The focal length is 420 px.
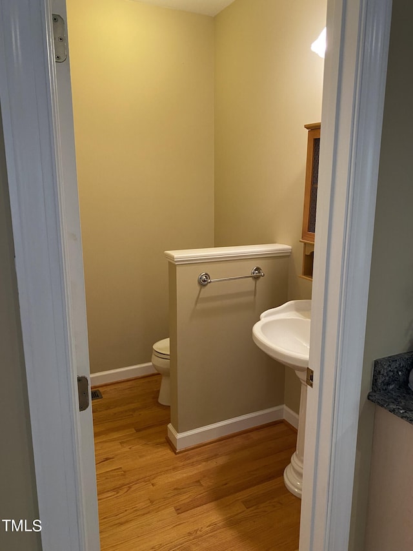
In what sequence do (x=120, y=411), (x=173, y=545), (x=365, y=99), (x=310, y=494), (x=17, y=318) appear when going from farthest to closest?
(x=120, y=411) → (x=173, y=545) → (x=310, y=494) → (x=365, y=99) → (x=17, y=318)

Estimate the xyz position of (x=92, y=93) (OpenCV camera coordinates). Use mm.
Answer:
(-790, -1263, 2881)

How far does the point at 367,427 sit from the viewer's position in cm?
126

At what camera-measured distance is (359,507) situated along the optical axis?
1305mm

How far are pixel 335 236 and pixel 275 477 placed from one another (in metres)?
1.64

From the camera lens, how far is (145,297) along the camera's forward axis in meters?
3.33

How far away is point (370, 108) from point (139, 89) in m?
2.39

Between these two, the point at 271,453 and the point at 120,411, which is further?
the point at 120,411

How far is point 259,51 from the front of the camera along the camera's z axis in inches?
103

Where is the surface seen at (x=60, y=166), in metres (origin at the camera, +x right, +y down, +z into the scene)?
(-0.27, -0.20, 0.77)

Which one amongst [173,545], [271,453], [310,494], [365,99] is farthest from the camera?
[271,453]

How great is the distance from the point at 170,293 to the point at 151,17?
2.04 meters

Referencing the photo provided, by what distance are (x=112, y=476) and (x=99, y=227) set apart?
169cm

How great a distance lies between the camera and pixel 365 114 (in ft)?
3.35

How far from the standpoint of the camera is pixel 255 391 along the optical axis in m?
2.65

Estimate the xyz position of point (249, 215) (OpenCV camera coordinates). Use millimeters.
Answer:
(302, -423, 2924)

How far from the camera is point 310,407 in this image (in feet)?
4.16

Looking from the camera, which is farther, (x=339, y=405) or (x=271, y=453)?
(x=271, y=453)

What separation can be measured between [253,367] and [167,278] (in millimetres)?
1161

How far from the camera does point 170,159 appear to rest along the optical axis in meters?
3.24

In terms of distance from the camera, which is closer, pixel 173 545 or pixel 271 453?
pixel 173 545

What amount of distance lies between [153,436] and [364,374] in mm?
1742

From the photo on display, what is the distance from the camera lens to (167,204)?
330cm
